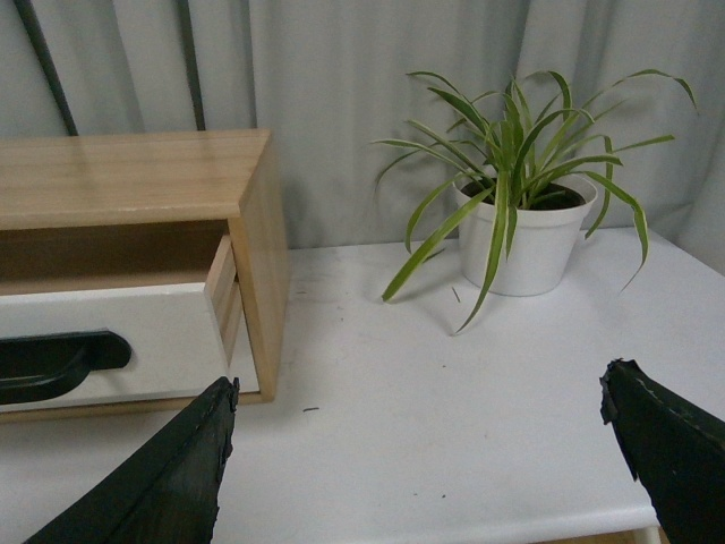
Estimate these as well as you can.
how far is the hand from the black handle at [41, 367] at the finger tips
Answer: I estimate 242 millimetres.
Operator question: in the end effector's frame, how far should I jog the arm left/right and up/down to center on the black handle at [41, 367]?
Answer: It's 189 millimetres to the left and 100 millimetres down in the gripper's frame.
